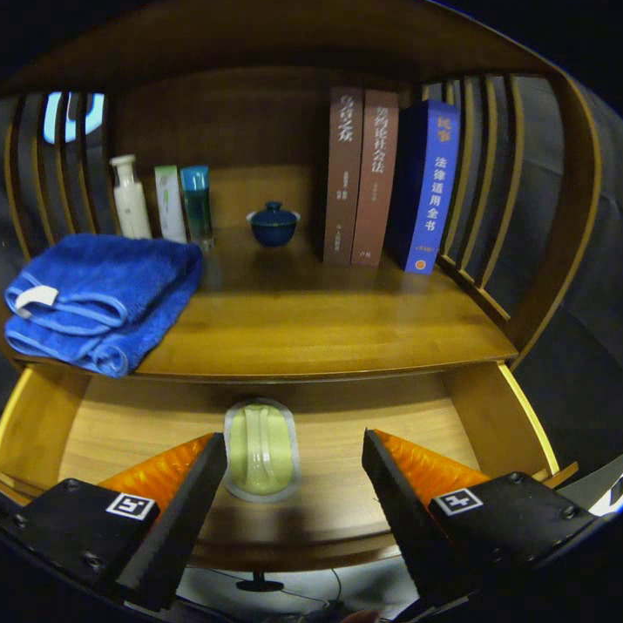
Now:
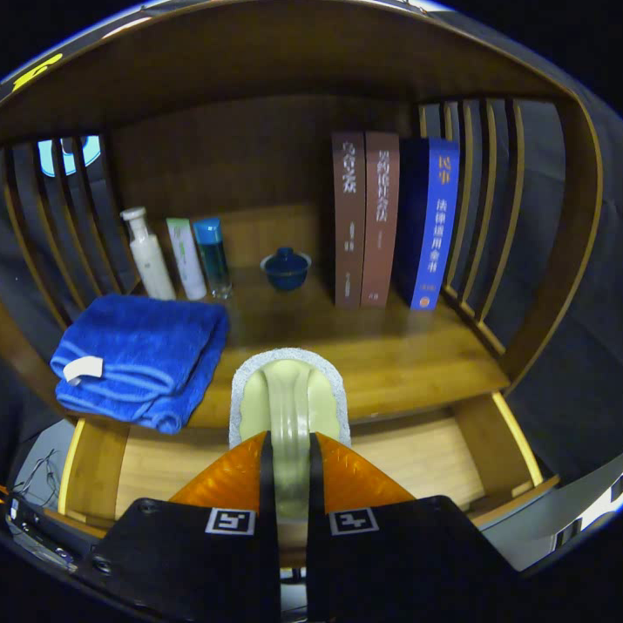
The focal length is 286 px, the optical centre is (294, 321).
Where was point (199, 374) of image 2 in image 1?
[160, 312]
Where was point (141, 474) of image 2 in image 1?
[90, 441]
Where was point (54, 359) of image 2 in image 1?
[9, 290]
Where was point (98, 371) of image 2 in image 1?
[49, 300]
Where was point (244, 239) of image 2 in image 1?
[233, 197]
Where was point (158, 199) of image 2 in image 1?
[151, 154]
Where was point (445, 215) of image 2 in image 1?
[444, 173]
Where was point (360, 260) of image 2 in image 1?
[353, 210]
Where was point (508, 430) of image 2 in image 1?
[518, 405]
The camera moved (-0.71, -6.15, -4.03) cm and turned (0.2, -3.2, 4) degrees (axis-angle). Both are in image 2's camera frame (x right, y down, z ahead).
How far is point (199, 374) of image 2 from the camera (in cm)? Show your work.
Same point in image 1: (160, 312)
Lens distortion: too large to triangulate
Depth ≈ 27.9 cm
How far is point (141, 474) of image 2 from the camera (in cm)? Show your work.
Same point in image 1: (90, 441)
Lens distortion: too large to triangulate
Depth ≈ 29.2 cm
